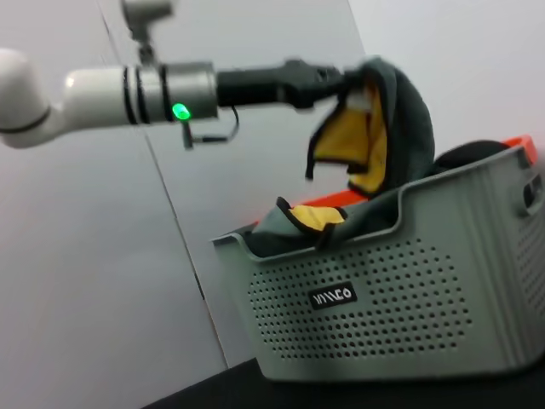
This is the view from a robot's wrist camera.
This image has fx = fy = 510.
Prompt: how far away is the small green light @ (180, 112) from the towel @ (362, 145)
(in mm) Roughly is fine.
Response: 180 mm

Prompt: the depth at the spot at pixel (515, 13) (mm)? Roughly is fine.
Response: It's roughly 655 mm from the lens.

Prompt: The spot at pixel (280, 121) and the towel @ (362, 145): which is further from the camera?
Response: The spot at pixel (280, 121) is the more distant one.

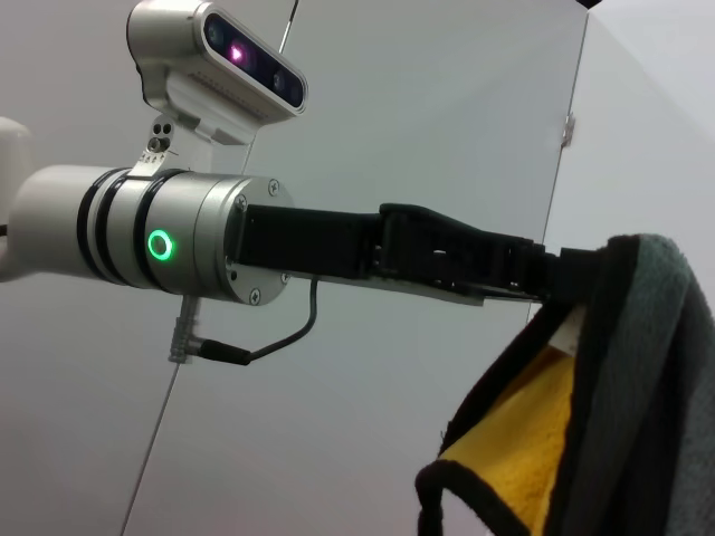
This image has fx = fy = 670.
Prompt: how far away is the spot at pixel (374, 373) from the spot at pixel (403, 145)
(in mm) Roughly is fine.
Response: 275 mm

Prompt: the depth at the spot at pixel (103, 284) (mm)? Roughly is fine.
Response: It's roughly 625 mm from the lens.

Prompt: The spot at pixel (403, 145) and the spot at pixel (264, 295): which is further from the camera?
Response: The spot at pixel (403, 145) is the more distant one.

